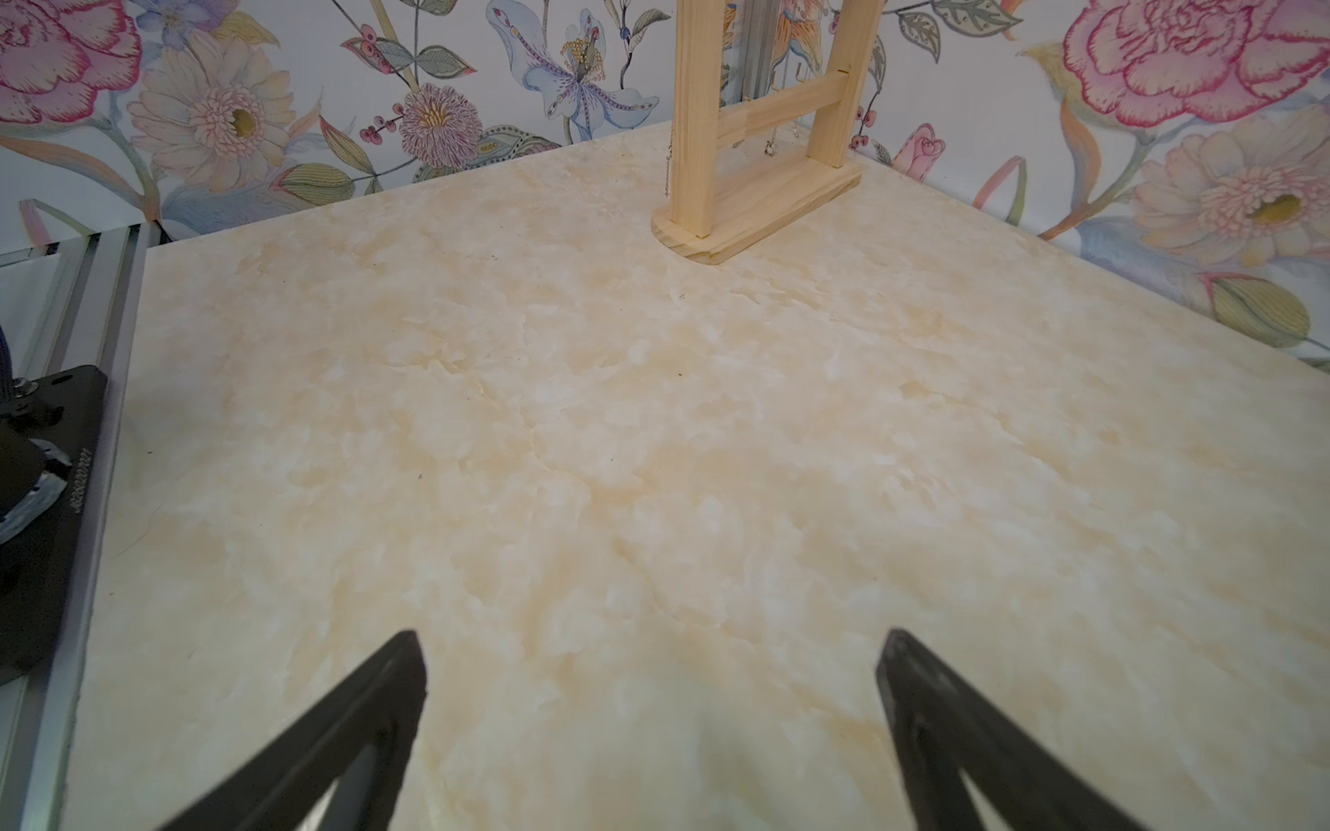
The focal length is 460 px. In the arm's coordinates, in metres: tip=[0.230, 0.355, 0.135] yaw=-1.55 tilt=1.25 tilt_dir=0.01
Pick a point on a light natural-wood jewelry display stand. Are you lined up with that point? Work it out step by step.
Light natural-wood jewelry display stand: at (713, 220)
Going straight down, the gripper lands at: (647, 774)
Offset right in the picture ≈ 0.058 m
Offset up in the picture ≈ 0.389 m
Picture right, in the arm's axes = (cos(yaw), sin(yaw)) = (cos(-1.55), sin(-1.55)) = (0.021, -1.000)
Picture up, in the arm's axes = (-sin(yaw), cos(yaw)) = (1.000, 0.021)
Move = offset right × picture right + offset up × picture up = 0.058 × (0.021, -1.000) + 0.389 × (1.000, 0.021) = (0.390, -0.050) m
Target = tip + move = (0.230, 0.355) + (0.390, -0.050) = (0.620, 0.305) m
Length of the move = √(0.390² + (-0.050)²) = 0.393 m
Lined up (within 0.02 m)? 0.393 ≥ 0.02, so no
